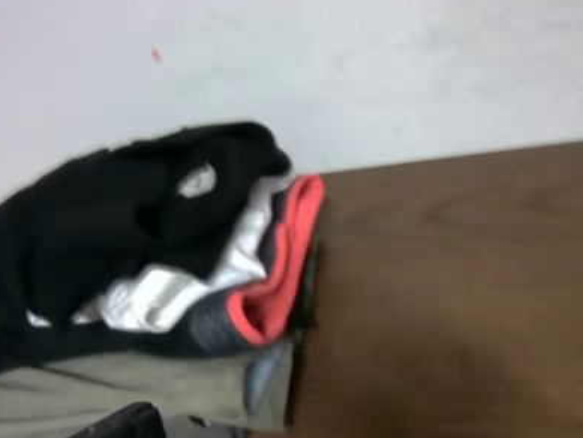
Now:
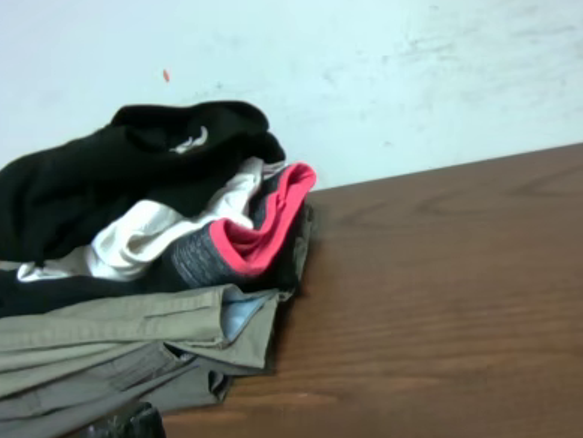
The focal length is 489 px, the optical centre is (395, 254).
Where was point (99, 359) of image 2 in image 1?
hidden
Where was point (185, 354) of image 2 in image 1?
[208, 422]
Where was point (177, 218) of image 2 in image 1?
[190, 279]
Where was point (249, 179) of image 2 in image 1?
[258, 217]
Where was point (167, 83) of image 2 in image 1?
[157, 62]
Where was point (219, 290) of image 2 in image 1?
[239, 370]
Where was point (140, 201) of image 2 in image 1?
[150, 266]
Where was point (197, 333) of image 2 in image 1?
[220, 410]
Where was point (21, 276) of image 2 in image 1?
[32, 320]
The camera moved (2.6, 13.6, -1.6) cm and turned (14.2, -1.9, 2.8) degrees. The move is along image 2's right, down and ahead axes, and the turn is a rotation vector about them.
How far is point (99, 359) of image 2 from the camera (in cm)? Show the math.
In image 1: hidden, so can't triangulate
Estimated depth ≈ 31.0 cm
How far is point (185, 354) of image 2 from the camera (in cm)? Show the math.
In image 1: (208, 422)
Lens distortion: small
With the camera's turn undone = (208, 422) rotated by (-14.2, 1.9, -2.8) degrees = (216, 580)
Disparity in y = 580 − 354 = 226 px
Pixels from centre = 580 − 254 = 326 px
Depth = (focal length × move down − pixels from centre × move ahead) / disparity = (489 × 13.6 − 326 × (-1.6)) / 226 = (6650.4 − (-521.6)) / 226 = 7172 / 226 = 31.7 cm
